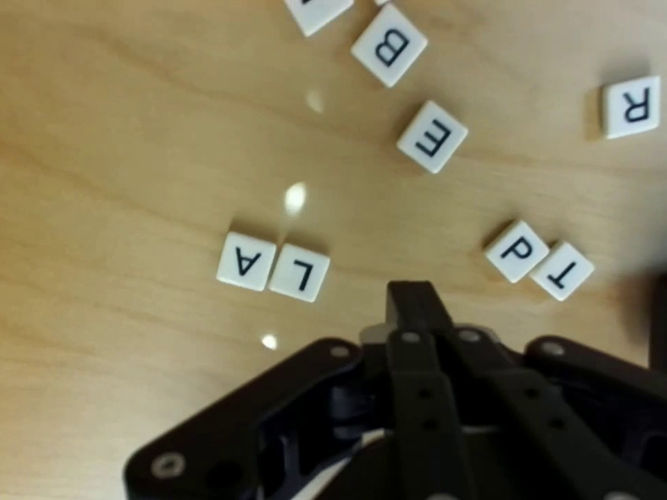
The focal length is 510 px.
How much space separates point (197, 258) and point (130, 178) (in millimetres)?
37

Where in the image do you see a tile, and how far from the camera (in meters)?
[246, 262], 0.188 meters

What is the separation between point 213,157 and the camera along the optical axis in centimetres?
17.8

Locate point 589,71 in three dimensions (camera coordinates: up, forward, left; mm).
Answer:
(62, 181, -89)

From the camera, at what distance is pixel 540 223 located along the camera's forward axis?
0.199m

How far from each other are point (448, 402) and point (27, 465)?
203 mm

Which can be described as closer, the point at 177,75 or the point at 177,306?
the point at 177,75

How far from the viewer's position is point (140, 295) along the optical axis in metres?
0.193

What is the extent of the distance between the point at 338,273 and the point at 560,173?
91mm

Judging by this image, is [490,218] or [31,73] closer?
[31,73]

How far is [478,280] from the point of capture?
204 millimetres

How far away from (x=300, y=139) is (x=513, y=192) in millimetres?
82

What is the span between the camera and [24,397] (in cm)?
20.3

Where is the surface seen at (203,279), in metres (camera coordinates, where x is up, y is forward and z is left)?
(-0.011, 0.193, 0.049)

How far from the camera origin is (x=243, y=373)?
0.209 m

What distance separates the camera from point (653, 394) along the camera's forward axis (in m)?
0.105

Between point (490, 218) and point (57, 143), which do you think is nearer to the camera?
point (57, 143)

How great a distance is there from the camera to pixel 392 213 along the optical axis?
0.628 ft
